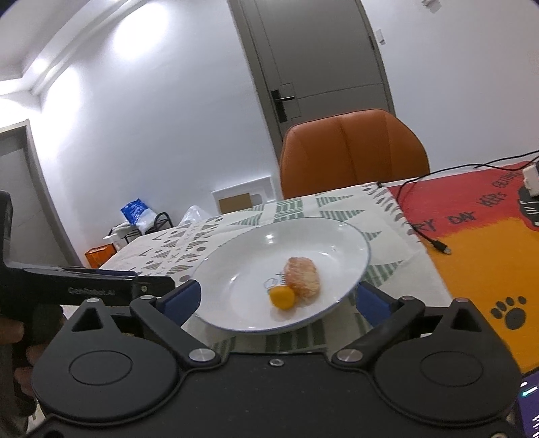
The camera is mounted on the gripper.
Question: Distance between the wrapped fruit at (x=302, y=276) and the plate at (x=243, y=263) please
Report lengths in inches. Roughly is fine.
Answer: Roughly 4 inches in a straight line.

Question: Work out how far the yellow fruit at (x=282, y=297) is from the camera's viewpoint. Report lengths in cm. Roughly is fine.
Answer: Depth: 24 centimetres.

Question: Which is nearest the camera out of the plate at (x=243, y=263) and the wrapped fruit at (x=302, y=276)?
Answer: The wrapped fruit is nearer the lens.

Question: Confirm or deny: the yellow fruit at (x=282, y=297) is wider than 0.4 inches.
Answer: yes

